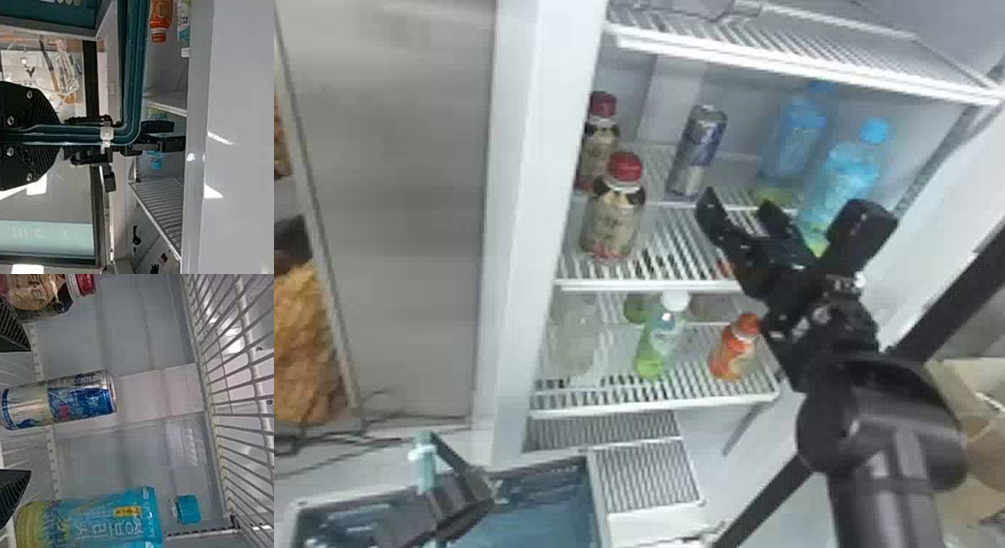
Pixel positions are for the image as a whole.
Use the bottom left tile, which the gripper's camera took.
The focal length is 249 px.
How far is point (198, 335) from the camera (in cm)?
40.8
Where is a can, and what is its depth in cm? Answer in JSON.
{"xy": [59, 401], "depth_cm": 27.3}
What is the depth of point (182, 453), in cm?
44.0
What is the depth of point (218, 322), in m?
0.304
